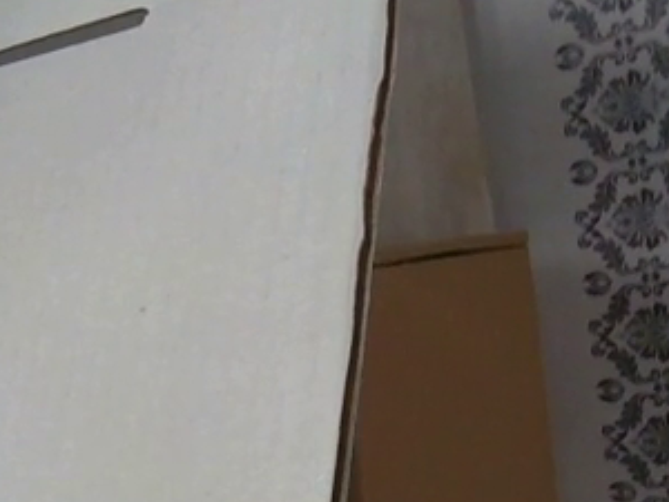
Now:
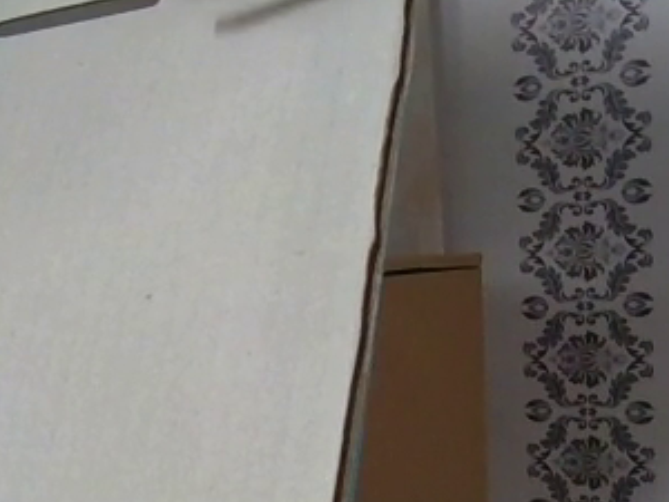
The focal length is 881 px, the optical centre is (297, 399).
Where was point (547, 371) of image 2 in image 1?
[616, 348]
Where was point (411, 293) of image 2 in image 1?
[450, 277]
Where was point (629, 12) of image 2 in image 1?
out of view
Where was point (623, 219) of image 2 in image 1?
out of view
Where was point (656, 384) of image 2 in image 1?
out of view
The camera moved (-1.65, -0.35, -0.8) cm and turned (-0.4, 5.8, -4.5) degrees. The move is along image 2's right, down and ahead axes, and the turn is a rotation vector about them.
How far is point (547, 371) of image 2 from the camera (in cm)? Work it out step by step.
In image 1: (616, 348)
Lens distortion: small
Without the rotation = (616, 348) rotated by (0.4, -5.8, 4.5) degrees = (522, 364)
Parallax in x = 522 - 547 = -25 px
Pixels from centre = 522 - 297 = 225 px
Depth = (focal length * move right - pixels from centre * move ahead) / parallax = (881 * (-1.65) - 225 * (-0.8)) / (-25) = (-1453.65 - (-180)) / (-25) = -1273.65 / (-25) = 50.9 cm
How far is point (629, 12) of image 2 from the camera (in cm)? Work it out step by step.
In image 1: out of view, so can't triangulate
Estimated depth ≈ 44.5 cm
